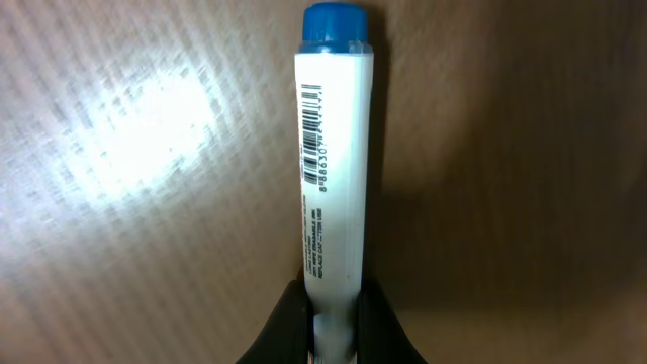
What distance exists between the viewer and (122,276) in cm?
9.8

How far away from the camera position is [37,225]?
0.092 metres

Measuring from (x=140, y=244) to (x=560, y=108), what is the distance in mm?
116

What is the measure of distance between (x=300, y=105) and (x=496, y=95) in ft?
0.155

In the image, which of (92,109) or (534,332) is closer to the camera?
(92,109)

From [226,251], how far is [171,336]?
0.039 metres

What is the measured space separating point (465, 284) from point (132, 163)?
3.87 inches

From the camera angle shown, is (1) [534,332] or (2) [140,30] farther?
(1) [534,332]

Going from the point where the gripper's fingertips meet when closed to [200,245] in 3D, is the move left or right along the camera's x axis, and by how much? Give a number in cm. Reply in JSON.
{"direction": "left", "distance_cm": 3.5}

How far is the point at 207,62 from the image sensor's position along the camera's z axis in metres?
0.076

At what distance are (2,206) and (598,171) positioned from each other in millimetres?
160

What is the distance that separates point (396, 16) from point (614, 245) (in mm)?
87

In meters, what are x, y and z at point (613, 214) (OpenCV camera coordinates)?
(0.077, 0.009, 0.088)

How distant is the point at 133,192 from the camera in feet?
0.289

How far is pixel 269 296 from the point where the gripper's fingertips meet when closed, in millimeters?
17

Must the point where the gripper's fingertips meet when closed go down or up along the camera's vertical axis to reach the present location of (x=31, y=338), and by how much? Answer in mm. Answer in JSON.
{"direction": "down", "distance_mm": 17}

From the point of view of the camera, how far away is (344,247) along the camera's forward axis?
7.4 cm

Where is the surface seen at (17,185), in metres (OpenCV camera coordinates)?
(-0.083, 0.001, 0.088)

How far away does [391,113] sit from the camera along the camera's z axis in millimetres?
79

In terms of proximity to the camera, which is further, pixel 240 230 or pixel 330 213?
pixel 240 230

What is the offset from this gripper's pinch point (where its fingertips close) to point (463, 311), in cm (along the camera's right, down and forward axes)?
(4.3, 0.6, 0.4)

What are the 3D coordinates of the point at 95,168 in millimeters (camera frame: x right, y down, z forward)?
(-61, -4, 86)

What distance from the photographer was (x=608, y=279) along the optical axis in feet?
0.311

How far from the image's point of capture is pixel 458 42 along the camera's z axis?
0.241 ft

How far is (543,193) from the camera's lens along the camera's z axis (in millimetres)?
86
